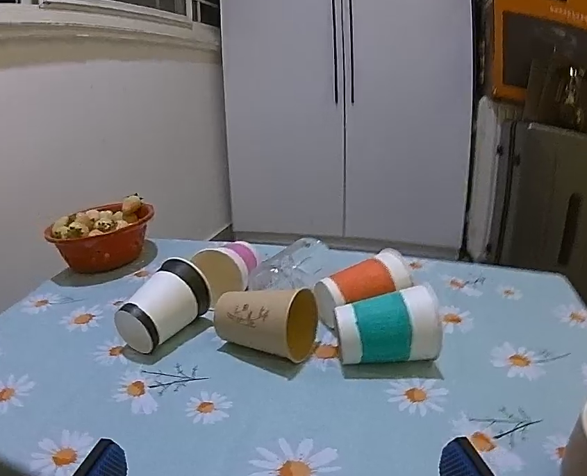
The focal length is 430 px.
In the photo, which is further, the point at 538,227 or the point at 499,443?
the point at 538,227

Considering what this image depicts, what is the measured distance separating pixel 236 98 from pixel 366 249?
0.869 meters

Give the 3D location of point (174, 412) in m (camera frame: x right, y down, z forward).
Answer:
(-0.102, 0.145, 0.329)

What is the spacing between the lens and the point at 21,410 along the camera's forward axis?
323mm

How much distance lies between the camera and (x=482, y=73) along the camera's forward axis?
1485 mm

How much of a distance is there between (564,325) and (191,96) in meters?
1.503

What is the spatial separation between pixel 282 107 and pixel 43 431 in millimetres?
1629

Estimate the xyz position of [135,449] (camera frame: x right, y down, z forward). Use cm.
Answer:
(-12.5, 16.0, 28.7)

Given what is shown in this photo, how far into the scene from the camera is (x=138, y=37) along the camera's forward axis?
1195 mm

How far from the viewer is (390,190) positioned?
1.757 metres

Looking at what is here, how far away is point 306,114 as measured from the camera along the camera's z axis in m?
1.740

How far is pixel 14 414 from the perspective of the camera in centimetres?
31.7

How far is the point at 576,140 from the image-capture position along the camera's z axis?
101.8 cm

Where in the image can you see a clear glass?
(292, 263)

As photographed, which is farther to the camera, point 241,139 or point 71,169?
point 241,139

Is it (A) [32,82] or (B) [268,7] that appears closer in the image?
(A) [32,82]

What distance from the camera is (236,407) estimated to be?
337 millimetres

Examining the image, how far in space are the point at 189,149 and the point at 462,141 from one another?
107.1 centimetres
